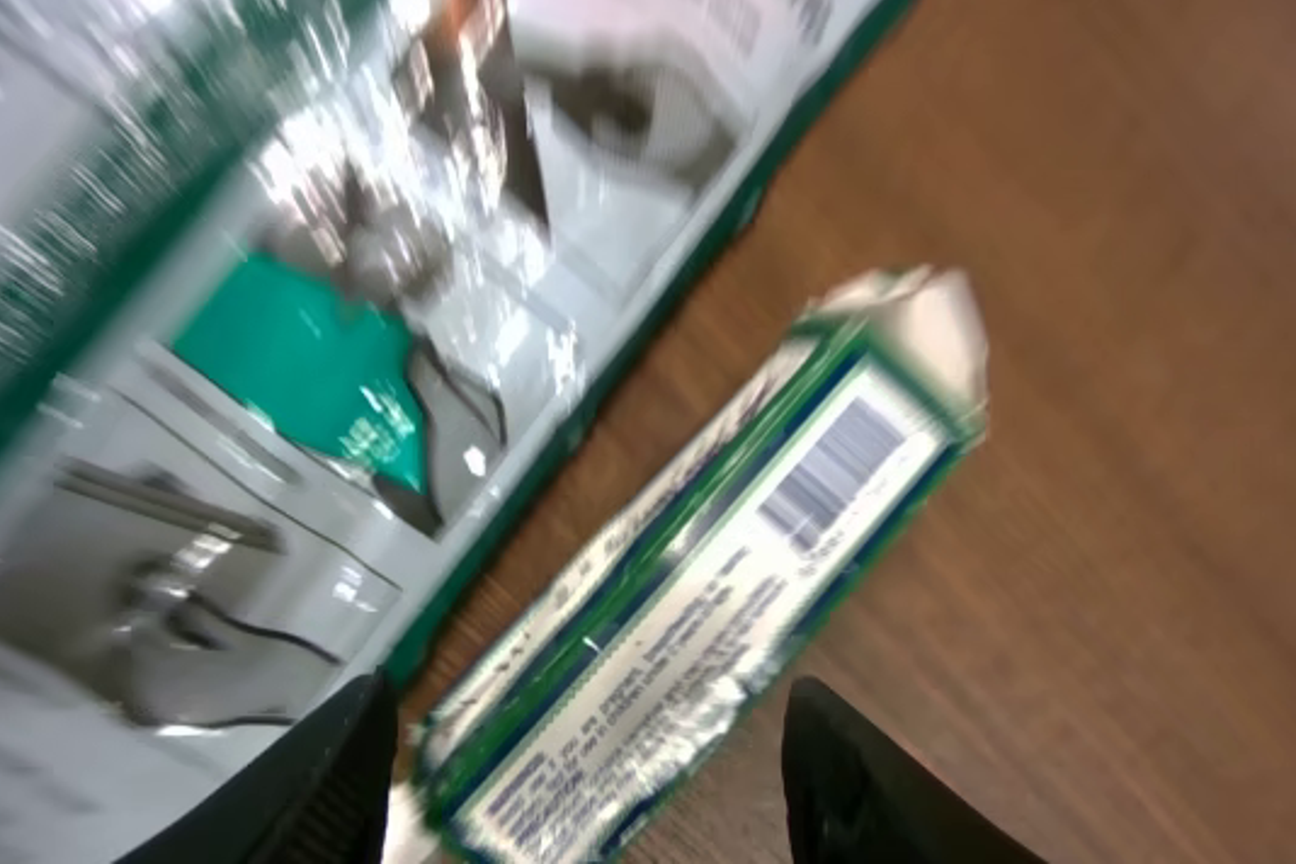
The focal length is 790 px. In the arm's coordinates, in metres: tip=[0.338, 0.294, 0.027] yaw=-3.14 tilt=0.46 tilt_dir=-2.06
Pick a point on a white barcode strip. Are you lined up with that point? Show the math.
White barcode strip: pixel (831, 474)
Spot straight below the gripper: (569, 680)
Error right in the image: about 0.035 m
Error up in the image: about 0.028 m
Image right, in the arm's axes = (cos(yaw), sin(yaw)) = (cos(-3.14), sin(-3.14)) = (-1.000, -0.002)
Image up, in the arm's axes = (-sin(yaw), cos(yaw)) = (0.002, -1.000)
Move = error right * image right + error up * image up = 0.035 * (-1.000, -0.002) + 0.028 * (0.002, -1.000) = (-0.035, -0.028) m
New position = tip + move = (0.338, 0.294) + (-0.035, -0.028) = (0.303, 0.266) m
Length of the move = sqrt((-0.035)^2 + (-0.028)^2) = 0.045 m
Lined up (within 0.02 m)? 0.045 >= 0.02, so no
